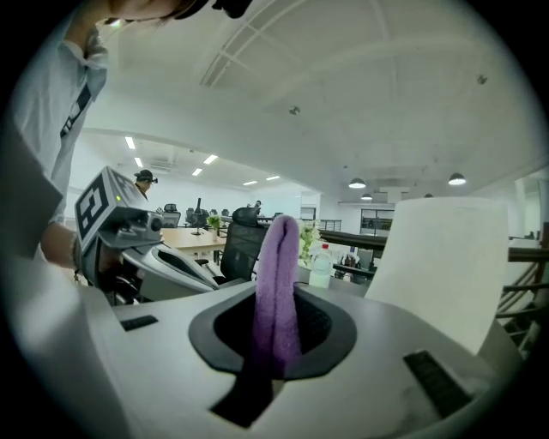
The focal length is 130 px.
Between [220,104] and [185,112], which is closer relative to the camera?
[185,112]

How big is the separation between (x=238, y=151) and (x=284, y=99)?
1.461 m

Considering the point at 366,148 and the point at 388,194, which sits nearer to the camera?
the point at 366,148

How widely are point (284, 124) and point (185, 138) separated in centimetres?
222.5

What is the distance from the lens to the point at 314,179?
434.4 centimetres

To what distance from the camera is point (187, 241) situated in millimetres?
1236

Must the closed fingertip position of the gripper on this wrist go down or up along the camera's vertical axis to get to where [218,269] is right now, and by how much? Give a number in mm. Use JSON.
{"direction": "down", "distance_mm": 888}

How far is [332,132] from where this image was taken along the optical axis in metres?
2.856

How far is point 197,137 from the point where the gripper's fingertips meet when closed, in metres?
2.575

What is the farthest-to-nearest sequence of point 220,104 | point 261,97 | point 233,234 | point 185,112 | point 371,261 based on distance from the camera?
point 371,261 → point 261,97 → point 220,104 → point 185,112 → point 233,234

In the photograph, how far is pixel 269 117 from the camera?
2482 millimetres

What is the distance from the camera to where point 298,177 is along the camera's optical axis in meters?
3.860

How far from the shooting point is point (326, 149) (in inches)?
140.23

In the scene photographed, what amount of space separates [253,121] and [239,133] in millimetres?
415

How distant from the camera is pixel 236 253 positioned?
3.627 ft

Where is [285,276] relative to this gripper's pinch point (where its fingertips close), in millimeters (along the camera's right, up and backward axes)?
(13, 13, 26)

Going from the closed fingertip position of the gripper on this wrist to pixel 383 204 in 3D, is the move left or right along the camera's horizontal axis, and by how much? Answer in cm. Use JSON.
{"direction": "right", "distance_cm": 517.3}

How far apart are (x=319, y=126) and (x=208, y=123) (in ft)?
8.224

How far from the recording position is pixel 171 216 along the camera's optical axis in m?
2.420

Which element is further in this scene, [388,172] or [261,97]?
[388,172]

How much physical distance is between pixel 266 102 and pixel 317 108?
111.3 cm

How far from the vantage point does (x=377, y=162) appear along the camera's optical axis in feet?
11.987

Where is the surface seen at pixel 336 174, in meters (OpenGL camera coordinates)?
(2.507, 1.720, -4.909)

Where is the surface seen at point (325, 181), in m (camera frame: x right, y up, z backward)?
(1.957, 1.374, -4.819)

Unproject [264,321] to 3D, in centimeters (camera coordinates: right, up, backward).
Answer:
(-0.7, -6.9, -7.0)

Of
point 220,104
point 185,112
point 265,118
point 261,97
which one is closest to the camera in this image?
point 185,112

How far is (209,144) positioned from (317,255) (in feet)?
8.169
